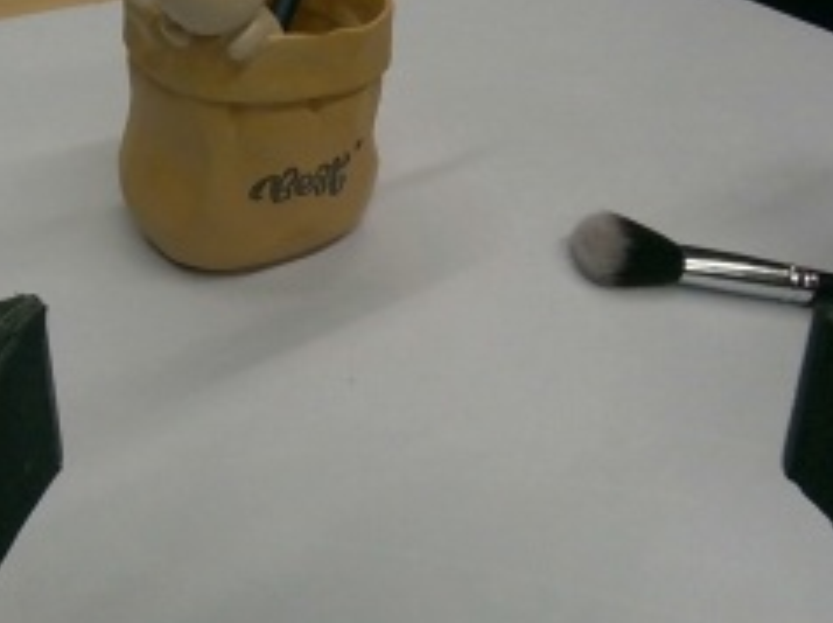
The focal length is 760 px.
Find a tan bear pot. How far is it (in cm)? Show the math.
Pixel: (246, 141)
Edges: (131, 112), (376, 112)
Apparent size = 376 - 131 = 245 px
Actual size: about 7.3 cm
Distance from the camera = focal length * actual size / apparent size = 760 * 7.3 / 245 = 22.6 cm
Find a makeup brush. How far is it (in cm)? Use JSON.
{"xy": [628, 257], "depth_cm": 25.2}
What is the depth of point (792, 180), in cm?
32.9
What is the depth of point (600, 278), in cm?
25.8
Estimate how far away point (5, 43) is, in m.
0.346
